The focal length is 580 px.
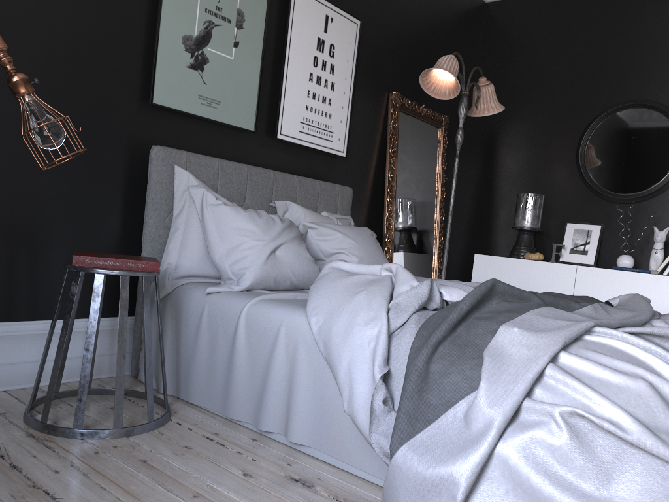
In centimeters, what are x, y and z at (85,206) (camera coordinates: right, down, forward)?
(-130, -29, 303)

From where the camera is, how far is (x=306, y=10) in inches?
159

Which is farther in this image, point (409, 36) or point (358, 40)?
point (409, 36)

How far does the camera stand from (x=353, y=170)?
185 inches

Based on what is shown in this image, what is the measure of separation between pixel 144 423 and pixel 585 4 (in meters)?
5.36

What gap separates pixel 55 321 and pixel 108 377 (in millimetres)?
724

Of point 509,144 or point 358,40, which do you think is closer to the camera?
point 358,40

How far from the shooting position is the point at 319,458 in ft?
7.72

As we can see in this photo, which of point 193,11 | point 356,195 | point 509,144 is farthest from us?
point 509,144

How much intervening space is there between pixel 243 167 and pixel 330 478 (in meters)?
2.09

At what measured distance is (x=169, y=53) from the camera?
10.7ft

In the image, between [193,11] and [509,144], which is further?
[509,144]

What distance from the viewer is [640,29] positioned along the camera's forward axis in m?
5.17

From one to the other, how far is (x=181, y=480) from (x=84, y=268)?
0.95 metres

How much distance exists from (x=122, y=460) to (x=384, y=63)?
3.83 metres

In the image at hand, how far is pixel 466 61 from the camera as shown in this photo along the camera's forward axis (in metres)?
5.93

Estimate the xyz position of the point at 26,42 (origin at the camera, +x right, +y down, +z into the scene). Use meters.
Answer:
(-1.44, -1.03, 2.72)

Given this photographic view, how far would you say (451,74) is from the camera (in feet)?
14.5

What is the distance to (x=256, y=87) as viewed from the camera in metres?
3.76

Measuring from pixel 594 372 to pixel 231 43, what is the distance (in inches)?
113

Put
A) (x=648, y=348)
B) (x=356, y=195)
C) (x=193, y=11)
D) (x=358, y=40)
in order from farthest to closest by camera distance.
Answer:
(x=356, y=195) > (x=358, y=40) > (x=193, y=11) > (x=648, y=348)

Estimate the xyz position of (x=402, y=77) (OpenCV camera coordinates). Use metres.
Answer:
(0.60, -1.63, 5.10)

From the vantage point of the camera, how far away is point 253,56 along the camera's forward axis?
12.2 ft
